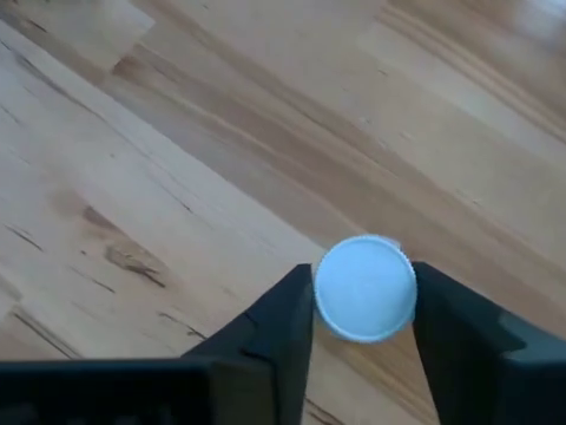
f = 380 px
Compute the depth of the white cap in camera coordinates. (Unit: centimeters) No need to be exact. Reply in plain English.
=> Looks like 9 cm.
